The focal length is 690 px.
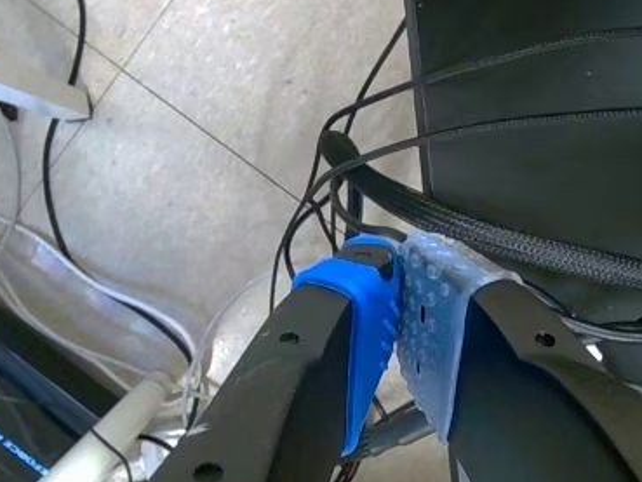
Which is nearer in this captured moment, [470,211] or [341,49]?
[470,211]

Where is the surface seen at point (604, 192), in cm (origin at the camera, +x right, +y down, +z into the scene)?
(14.4, -2.5, 34.2)

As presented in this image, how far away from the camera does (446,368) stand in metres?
0.107

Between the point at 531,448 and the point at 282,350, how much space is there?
0.034 metres

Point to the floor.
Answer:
(181,14)

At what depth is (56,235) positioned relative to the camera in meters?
0.839

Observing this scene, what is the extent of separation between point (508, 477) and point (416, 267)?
0.125 feet

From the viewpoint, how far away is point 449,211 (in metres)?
0.332

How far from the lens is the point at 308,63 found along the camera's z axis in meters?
0.813

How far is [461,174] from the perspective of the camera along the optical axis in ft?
1.118

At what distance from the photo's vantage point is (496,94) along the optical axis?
13.33 inches

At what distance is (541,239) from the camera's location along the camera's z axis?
318mm

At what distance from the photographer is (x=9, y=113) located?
0.826 meters

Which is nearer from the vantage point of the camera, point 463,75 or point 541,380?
point 541,380

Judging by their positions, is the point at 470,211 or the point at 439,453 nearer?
the point at 470,211

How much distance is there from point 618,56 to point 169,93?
1.940ft

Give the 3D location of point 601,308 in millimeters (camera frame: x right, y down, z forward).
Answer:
(139, 34, 333)
